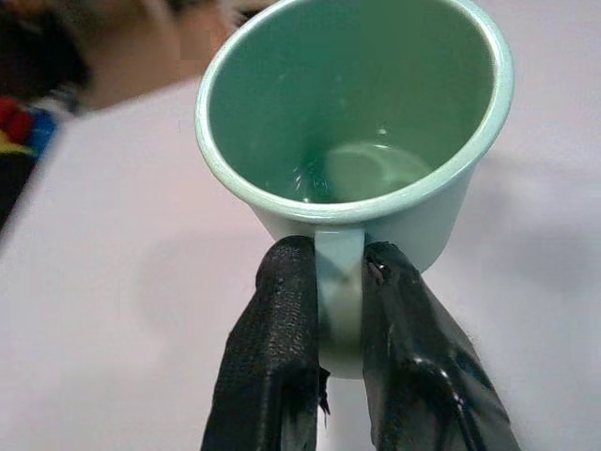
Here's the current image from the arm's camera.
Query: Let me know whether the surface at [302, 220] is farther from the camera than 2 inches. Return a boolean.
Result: true
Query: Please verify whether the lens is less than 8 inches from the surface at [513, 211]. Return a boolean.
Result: false
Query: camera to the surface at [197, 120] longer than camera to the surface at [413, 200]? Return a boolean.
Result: true
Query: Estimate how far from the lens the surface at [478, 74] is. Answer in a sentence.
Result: In camera coordinates, the surface at [478, 74] has a depth of 3.8 inches.
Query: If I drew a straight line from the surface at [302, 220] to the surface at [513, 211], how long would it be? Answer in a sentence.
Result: The surface at [302, 220] and the surface at [513, 211] sit about 9.0 inches from each other.
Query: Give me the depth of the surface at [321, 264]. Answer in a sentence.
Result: In camera coordinates, the surface at [321, 264] has a depth of 3.4 inches.
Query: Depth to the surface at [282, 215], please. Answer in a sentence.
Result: The distance between the lens and the surface at [282, 215] is 3.4 inches.
